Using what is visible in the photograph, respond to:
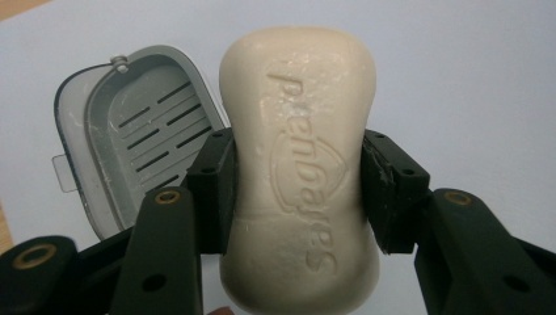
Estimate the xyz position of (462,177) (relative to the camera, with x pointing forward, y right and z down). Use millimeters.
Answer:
(213, 139, 15)

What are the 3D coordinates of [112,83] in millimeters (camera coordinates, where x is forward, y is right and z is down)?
(176, -104, -46)

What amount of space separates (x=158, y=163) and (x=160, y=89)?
46mm

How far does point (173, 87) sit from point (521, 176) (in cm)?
26.0

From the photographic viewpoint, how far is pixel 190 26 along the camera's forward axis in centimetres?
22.9

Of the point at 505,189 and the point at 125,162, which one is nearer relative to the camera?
the point at 125,162

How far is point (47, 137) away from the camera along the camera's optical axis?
20.8 cm

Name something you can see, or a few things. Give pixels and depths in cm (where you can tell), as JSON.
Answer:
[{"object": "cream soap bar", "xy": [298, 163]}, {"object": "open grey slotted soap dish", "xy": [140, 131], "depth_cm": 17.9}]

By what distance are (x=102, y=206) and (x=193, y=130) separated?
6.7cm

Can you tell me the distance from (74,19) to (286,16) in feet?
0.56

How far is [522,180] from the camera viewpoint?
215 millimetres

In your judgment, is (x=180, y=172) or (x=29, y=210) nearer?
(x=180, y=172)

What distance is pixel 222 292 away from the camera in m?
0.19

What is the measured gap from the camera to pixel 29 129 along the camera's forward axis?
0.683 feet

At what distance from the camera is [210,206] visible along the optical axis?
7.5 centimetres

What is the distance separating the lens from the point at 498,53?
0.772 feet

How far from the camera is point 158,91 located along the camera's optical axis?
0.586 ft

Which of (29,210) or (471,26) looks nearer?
(29,210)
